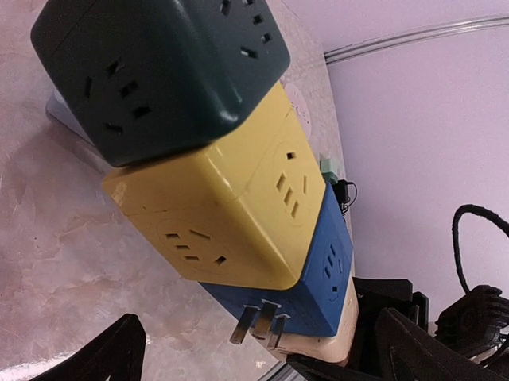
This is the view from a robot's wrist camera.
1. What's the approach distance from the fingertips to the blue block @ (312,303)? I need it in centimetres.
Approximately 1.5 cm.
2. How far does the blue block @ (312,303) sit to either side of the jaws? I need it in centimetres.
For the blue block @ (312,303): 2.2 cm right.
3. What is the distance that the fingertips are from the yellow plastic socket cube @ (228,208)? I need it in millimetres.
Something like 51 mm.
